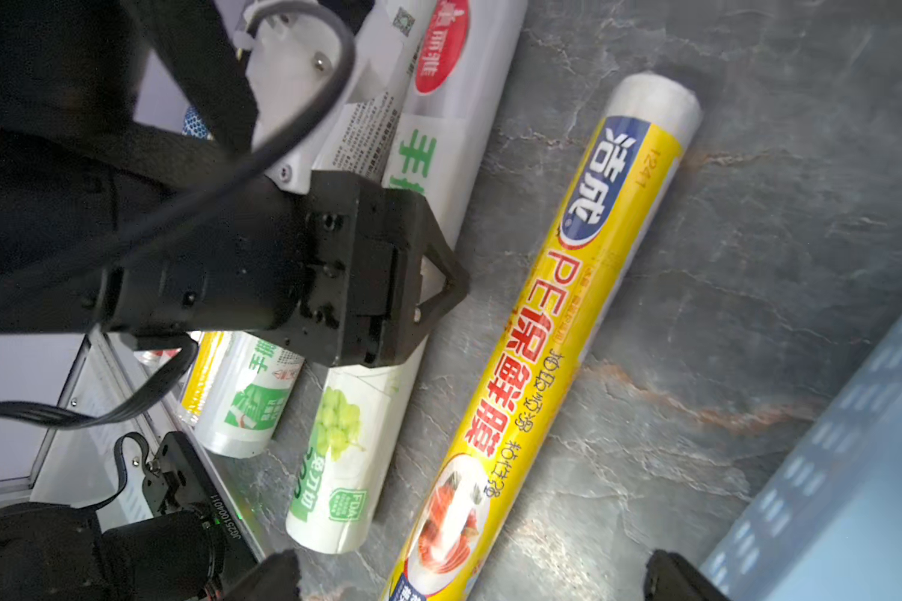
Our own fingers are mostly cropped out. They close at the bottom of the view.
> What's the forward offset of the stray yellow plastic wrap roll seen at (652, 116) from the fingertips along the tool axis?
Still 12.3 cm.
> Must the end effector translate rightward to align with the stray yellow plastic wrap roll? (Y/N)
Y
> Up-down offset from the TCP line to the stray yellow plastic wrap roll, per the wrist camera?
Estimate: 9.5 cm up.
